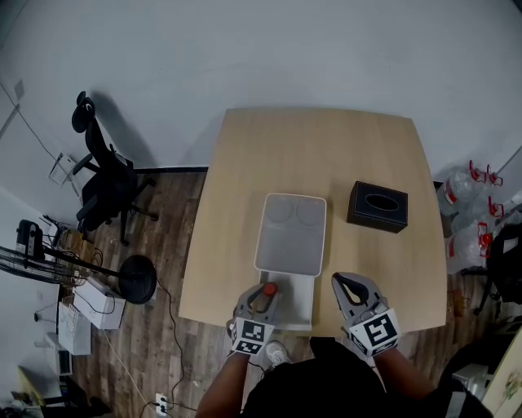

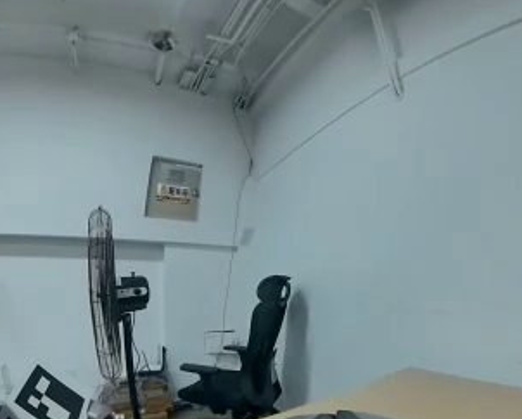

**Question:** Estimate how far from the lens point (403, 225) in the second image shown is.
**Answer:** roughly 99.6 centimeters

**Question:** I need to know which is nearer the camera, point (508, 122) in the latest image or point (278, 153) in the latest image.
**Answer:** point (508, 122) in the latest image

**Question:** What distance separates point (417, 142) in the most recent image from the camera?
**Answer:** roughly 101.8 centimeters

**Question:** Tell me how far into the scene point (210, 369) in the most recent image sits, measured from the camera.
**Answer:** roughly 126.1 centimeters

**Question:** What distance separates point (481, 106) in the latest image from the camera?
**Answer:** roughly 77.5 centimeters

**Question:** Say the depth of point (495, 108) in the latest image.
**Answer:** roughly 72.2 centimeters

